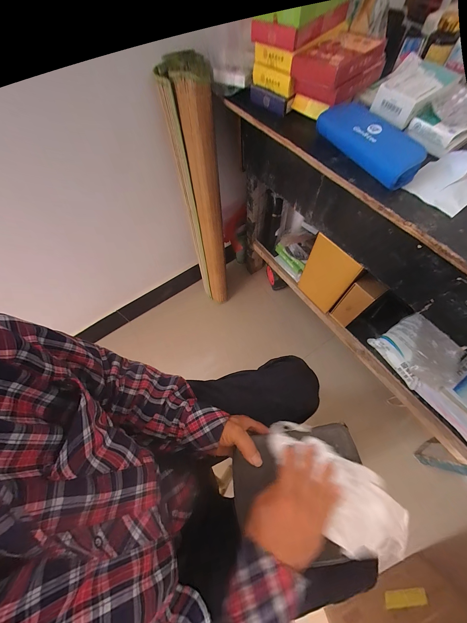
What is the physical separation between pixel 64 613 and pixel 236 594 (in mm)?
166

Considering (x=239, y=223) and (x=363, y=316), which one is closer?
(x=363, y=316)

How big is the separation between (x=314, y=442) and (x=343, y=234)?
0.416m

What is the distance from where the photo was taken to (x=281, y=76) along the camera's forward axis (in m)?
0.422

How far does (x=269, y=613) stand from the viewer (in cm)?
24.1

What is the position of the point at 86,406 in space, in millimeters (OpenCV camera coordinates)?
(-157, 102, 247)

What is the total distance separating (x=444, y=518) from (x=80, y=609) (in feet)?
3.380

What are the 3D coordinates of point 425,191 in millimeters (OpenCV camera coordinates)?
(289, -180, 349)

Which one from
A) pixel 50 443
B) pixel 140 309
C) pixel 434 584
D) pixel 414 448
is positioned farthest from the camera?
pixel 140 309

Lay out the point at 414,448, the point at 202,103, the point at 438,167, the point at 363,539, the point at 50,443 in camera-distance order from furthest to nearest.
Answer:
1. the point at 414,448
2. the point at 202,103
3. the point at 438,167
4. the point at 363,539
5. the point at 50,443

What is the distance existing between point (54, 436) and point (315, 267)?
694 millimetres

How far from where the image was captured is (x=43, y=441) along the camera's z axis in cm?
21.2

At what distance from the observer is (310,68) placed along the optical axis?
386 mm

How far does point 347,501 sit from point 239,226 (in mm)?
847

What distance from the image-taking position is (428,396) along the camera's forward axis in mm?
633

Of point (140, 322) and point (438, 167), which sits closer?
point (438, 167)

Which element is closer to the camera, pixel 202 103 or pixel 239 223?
pixel 202 103

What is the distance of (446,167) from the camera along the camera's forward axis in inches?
14.11

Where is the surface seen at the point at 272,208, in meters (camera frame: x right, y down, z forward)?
(0.129, -0.340, 0.766)

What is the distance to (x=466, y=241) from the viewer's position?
30.8 cm

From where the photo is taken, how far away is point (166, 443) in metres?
0.423

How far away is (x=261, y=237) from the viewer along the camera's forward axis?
35.65 inches

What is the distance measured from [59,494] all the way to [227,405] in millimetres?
271
